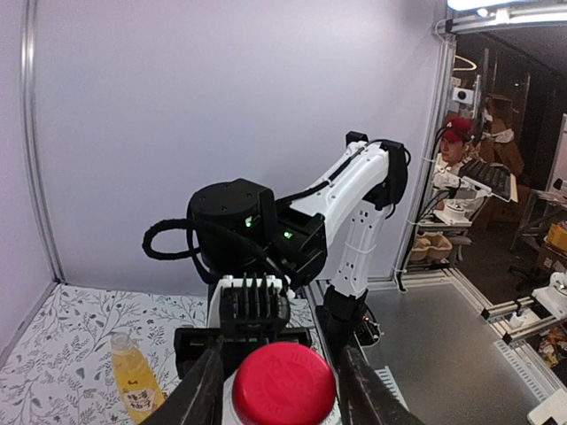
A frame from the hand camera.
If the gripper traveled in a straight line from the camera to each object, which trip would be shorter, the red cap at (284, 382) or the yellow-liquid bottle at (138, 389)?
the red cap

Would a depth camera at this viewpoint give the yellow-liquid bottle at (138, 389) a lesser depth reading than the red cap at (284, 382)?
no

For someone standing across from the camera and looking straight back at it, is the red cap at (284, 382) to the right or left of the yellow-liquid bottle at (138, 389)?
left

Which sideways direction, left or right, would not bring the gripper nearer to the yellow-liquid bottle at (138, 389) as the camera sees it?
right

